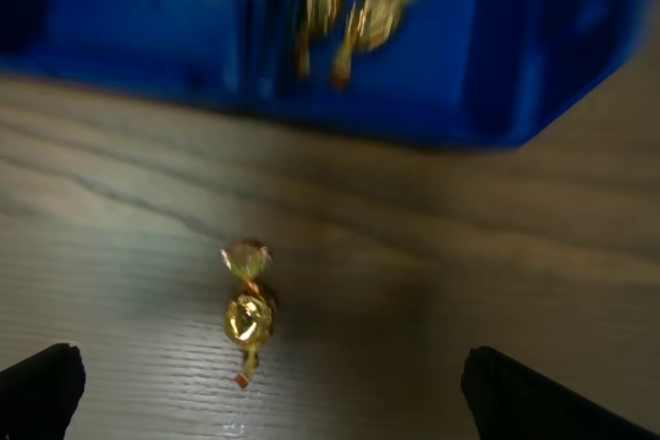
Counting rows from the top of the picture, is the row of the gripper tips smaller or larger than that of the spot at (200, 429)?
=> Smaller
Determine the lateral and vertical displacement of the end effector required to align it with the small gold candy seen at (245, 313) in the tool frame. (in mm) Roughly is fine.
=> left: 17 and down: 40
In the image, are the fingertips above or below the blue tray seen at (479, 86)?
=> Below
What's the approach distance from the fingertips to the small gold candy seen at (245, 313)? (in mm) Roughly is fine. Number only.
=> 59
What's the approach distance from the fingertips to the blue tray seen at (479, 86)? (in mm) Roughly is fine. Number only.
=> 101
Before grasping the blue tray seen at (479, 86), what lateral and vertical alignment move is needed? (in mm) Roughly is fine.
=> right: 80 and up: 46
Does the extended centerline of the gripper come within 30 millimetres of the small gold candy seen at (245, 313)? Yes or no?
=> No
